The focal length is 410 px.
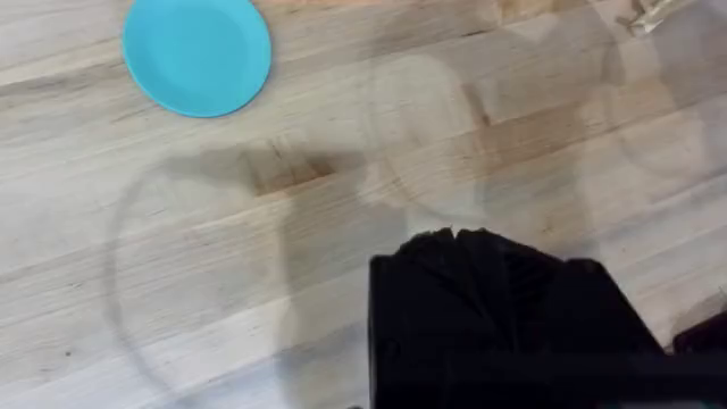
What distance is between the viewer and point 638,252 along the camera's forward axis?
457mm

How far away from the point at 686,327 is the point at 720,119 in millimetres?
243

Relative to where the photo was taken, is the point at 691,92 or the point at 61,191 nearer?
the point at 61,191

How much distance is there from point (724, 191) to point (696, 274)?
0.103 meters

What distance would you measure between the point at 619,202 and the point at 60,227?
0.533 meters

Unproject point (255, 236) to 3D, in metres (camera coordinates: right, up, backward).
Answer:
(-0.092, -0.025, -0.361)

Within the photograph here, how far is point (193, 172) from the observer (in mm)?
348

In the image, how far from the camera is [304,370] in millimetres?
374

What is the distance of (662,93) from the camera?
45.9 centimetres

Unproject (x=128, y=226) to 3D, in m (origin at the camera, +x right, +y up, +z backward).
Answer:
(-0.189, -0.015, -0.338)

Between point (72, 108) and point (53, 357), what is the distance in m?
0.197

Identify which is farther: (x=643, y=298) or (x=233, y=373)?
(x=643, y=298)

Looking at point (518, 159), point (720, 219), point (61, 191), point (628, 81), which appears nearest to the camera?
point (61, 191)

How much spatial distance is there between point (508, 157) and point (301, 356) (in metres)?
0.277

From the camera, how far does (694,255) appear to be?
1.557ft

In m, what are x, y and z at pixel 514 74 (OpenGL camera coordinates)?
(0.155, 0.135, -0.416)

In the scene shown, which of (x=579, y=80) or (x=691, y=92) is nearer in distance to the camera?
(x=579, y=80)

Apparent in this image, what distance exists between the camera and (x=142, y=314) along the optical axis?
34.1cm

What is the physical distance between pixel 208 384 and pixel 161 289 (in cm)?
9.1

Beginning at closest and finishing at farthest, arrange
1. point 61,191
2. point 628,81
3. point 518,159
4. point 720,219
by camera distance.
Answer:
point 61,191, point 518,159, point 628,81, point 720,219

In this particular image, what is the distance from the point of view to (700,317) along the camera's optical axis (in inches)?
18.87

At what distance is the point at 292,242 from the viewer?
1.209 feet

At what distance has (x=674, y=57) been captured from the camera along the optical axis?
0.462 metres
